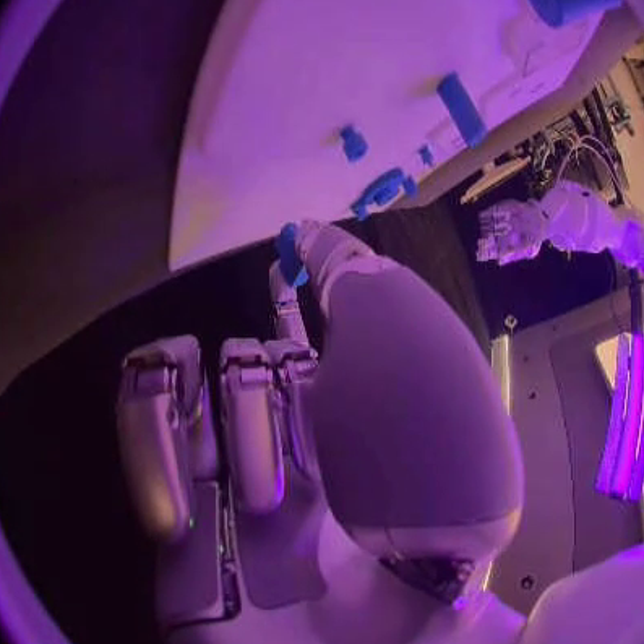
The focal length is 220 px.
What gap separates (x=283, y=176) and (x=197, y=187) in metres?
0.060

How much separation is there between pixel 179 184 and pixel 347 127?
0.304 ft

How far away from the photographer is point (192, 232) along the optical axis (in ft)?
0.435

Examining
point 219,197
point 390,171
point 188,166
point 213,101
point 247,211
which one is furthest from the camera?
point 390,171

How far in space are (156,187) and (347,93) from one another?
10.0cm

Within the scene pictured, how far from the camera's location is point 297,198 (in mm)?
184

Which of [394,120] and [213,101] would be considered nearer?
[213,101]

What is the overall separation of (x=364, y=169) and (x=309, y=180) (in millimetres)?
66

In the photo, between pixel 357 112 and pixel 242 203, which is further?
pixel 242 203

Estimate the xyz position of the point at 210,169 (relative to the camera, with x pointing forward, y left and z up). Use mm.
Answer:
(92, 57, 60)

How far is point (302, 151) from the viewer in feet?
0.352

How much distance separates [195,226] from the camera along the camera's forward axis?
5.09 inches

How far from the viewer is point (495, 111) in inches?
6.23

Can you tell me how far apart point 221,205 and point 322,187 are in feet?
0.321

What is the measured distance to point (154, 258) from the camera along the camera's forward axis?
13.6 cm

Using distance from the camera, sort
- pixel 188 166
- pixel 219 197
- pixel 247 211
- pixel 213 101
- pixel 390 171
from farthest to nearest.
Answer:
pixel 390 171 > pixel 247 211 > pixel 219 197 > pixel 188 166 > pixel 213 101

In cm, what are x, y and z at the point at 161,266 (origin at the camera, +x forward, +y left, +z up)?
(15.0, 13.2, 3.5)

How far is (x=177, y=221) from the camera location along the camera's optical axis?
112mm

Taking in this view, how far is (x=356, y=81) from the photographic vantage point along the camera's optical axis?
0.236 ft

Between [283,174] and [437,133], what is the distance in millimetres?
167

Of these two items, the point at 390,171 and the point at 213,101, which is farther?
the point at 390,171

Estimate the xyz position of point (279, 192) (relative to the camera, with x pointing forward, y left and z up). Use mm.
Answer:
(156, 34, 80)

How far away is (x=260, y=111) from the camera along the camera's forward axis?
0.068 metres
